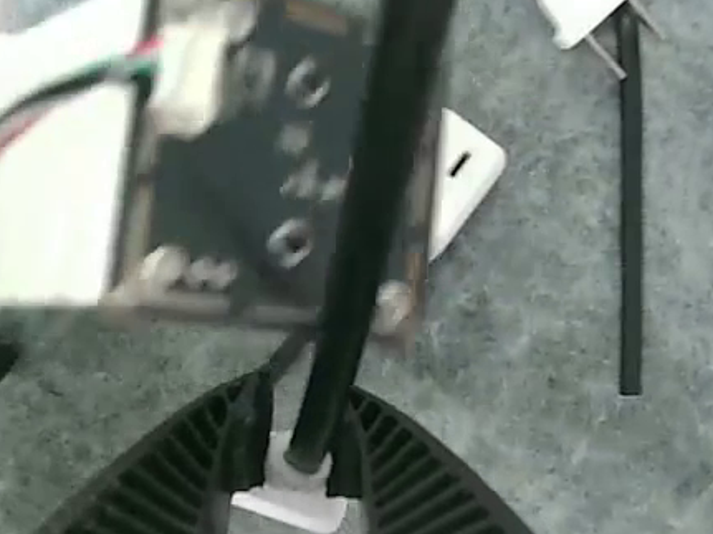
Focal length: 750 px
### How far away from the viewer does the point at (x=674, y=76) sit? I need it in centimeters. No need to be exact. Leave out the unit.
20

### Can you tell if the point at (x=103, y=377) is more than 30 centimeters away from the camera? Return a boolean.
False

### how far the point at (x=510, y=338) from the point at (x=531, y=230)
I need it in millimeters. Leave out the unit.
29

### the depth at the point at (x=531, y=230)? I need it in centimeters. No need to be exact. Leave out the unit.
20

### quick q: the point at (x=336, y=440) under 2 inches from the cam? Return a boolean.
False

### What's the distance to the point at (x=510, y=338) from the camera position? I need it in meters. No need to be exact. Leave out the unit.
0.20

